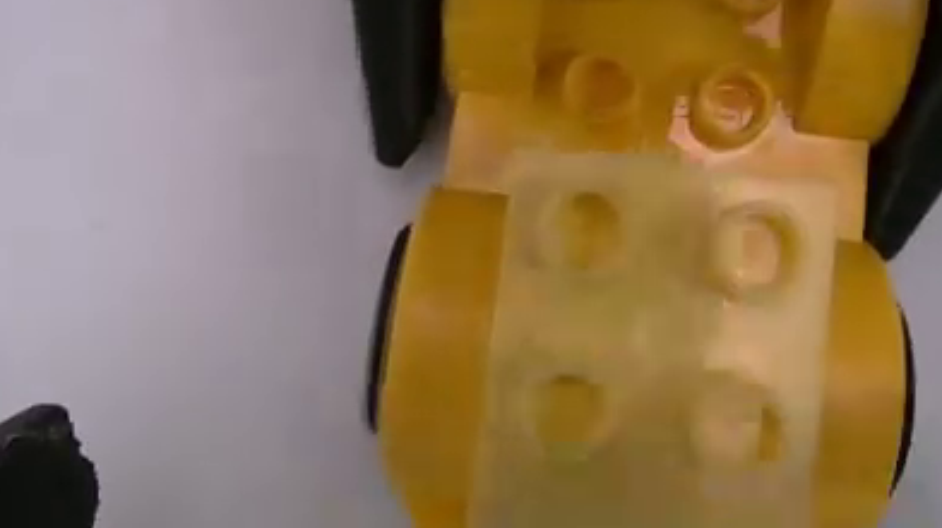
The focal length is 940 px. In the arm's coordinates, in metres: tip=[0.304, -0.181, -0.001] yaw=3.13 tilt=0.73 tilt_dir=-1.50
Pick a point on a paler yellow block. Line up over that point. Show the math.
Paler yellow block: pixel (654, 370)
Going straight down, the gripper lands at: (538, 463)
Offset right in the image ≈ 0.012 m
Offset up in the image ≈ 0.009 m
Image right, in the arm's axes = (cos(yaw), sin(yaw)) = (cos(3.13), sin(3.13)) = (-1.000, 0.012)
Image up, in the arm's axes = (-sin(yaw), cos(yaw)) = (-0.012, -1.000)
Move = offset right * image right + offset up * image up = 0.012 * (-1.000, 0.012) + 0.009 * (-0.012, -1.000) = (-0.012, -0.009) m
Target = tip + move = (0.304, -0.181) + (-0.012, -0.009) = (0.292, -0.190) m
Length of the move = sqrt((-0.012)^2 + (-0.009)^2) = 0.015 m
Lined up before the move (within 0.02 m)? 0.015 < 0.02, so yes
